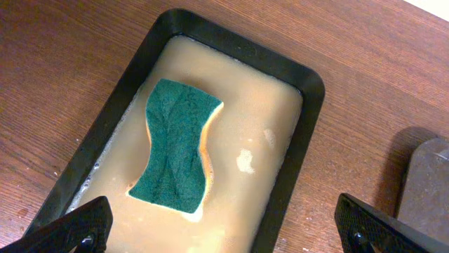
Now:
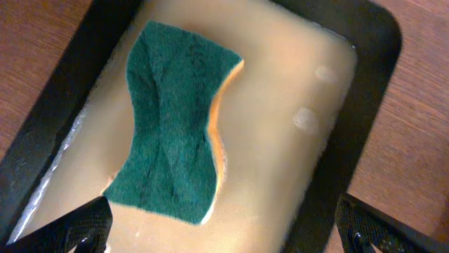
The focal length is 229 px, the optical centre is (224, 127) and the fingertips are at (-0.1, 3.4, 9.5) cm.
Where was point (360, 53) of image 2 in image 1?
[304, 96]
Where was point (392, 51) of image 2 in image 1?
[321, 95]
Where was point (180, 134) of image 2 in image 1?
[181, 152]
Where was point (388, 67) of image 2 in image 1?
[318, 106]
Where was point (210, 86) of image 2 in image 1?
[201, 120]
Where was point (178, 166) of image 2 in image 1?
[179, 173]
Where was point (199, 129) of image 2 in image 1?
[193, 148]
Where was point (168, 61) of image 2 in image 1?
[173, 104]
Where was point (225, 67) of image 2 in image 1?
[210, 107]
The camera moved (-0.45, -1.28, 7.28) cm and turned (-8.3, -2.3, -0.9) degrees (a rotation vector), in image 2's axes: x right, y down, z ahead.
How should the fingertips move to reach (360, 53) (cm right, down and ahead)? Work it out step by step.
Match in image 1: (304, 96)
Lens distortion: small
Corrected for the turn = (304, 96) rotated by (8.3, 2.3, 0.9) degrees = (318, 62)
Parallax in x = 318 − 360 = -42 px
Pixels from centre = 318 − 224 = 94 px
Depth = (focal length × move right − pixels from centre × move ahead) / parallax = (229 × (-0.45) − 94 × 7.28) / (-42) = (-103.05 − 684.32) / (-42) = -787.37 / (-42) = 18.7 cm
Right of the camera = (x − centre x) × depth / focal length = (360 − 224) × 18.7 / 229 = 11.1 cm
Down from the camera = (y − centre y) × depth / focal length = (53 − 127) × 18.7 / 229 = -6.0 cm
Offset = (right, down, depth) − fingertips = (11.1, -6.0, 18.7) − (-0.1, 3.4, 9.5) = (11.2, -9.4, 9.2) cm
Would closing now pinch that exact spot? no
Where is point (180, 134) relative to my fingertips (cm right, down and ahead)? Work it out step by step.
Match in image 1: (181, 152)
Lens distortion: small
Corrected for the turn = (181, 152) rotated by (8.3, 2.3, 0.9) degrees = (191, 118)
Parallax in y = 118 − 134 = -16 px
Pixels from centre = 118 − 127 = -9 px
Depth = (focal length × move down − pixels from centre × move ahead) / parallax = (229 × (-1.28) − (-9) × 7.28) / (-16) = (-293.12 − (-65.52)) / (-16) = -227.6 / (-16) = 14.2 cm
Right of the camera = (x − centre x) × depth / focal length = (180 − 224) × 14.2 / 229 = -2.7 cm
Down from the camera = (y − centre y) × depth / focal length = (134 − 127) × 14.2 / 229 = 0.4 cm
Offset = (right, down, depth) − fingertips = (-2.7, 0.4, 14.2) − (-0.1, 3.4, 9.5) = (-2.6, -3.0, 4.7) cm
Would closing now pinch that exact spot? no
